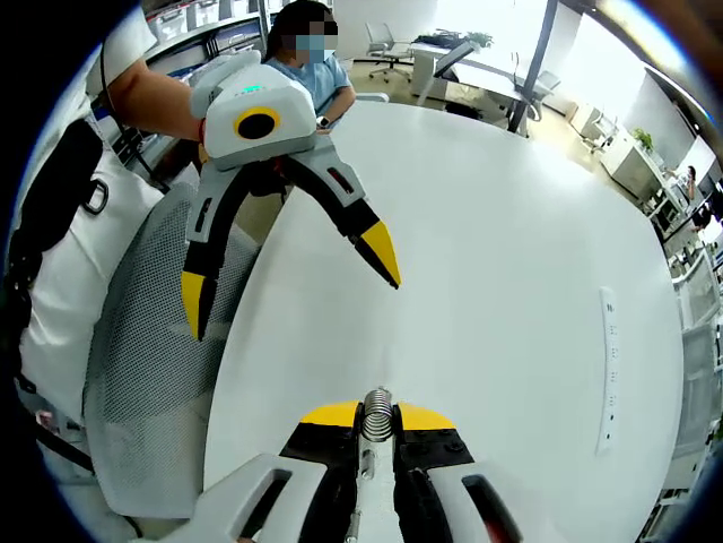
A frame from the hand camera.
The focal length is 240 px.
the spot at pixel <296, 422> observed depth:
8.7 in
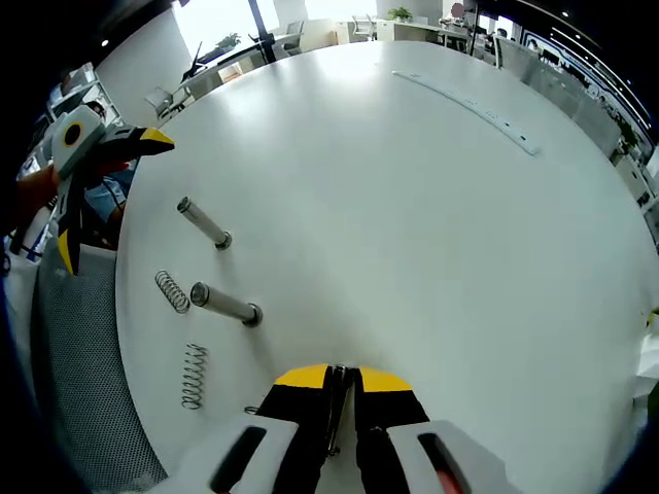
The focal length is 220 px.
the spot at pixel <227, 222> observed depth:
7.1 in
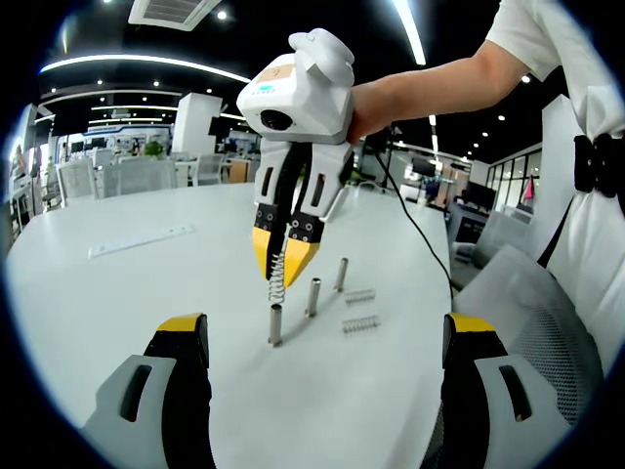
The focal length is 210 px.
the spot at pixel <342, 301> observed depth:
12.2 in
